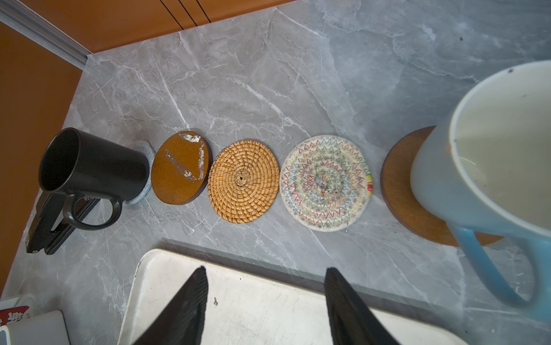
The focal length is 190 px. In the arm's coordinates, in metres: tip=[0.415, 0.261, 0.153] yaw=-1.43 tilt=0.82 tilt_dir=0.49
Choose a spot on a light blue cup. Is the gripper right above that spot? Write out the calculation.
Light blue cup: pixel (481, 176)
Where the gripper would land: (309, 249)
Gap right in the picture ≈ 0.157 m
Gap up in the picture ≈ 0.062 m
Picture right, in the arm's axes = (cos(yaw), sin(yaw)) = (cos(-1.43), sin(-1.43)) = (0.140, -0.990)
Picture up, in the arm's axes = (-sin(yaw), cos(yaw)) = (0.990, 0.140)
Move = gap right · picture right + gap up · picture up = 0.157 · (0.140, -0.990) + 0.062 · (0.990, 0.140) = (0.083, -0.147) m
Goal = tip + move = (0.415, 0.261) + (0.083, -0.147) = (0.498, 0.114) m
Length of the move = √(0.083² + (-0.147)²) = 0.169 m
Lined up (within 0.02 m)? 0.169 ≥ 0.02, so no
